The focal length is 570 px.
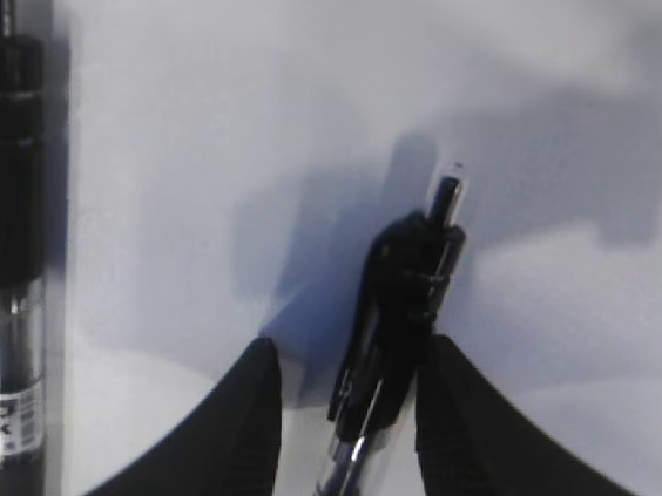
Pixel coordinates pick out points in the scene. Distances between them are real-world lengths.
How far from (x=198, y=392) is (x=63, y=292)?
0.034m

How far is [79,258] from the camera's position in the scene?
0.114m

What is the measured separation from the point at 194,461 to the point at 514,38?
0.263ft

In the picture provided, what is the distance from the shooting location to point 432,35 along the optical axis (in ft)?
0.308

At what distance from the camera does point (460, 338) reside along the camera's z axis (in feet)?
0.389

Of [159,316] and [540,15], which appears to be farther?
[159,316]

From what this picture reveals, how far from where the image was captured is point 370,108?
0.099m

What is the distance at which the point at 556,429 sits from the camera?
0.128 meters

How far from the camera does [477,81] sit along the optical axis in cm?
9.7

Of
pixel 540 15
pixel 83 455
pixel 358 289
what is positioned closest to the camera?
pixel 540 15

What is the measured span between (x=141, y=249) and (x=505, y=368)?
0.256 ft

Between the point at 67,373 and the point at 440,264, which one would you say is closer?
the point at 440,264

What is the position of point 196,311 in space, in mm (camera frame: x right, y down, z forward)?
(-27, 13, 118)

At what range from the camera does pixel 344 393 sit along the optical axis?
0.392 ft

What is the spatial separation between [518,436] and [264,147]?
6.3 cm

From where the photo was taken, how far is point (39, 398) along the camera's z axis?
121mm

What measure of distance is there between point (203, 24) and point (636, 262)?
0.090 m

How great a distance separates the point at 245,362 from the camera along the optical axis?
104 millimetres

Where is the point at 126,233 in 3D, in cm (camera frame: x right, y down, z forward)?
(-3.9, -0.3, 11.1)

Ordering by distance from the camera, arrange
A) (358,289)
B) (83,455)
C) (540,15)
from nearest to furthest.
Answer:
1. (540,15)
2. (358,289)
3. (83,455)

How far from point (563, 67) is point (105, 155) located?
0.267 ft

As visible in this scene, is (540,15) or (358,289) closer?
(540,15)

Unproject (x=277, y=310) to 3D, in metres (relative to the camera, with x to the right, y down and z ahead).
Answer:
(-0.011, 0.013, 0.117)
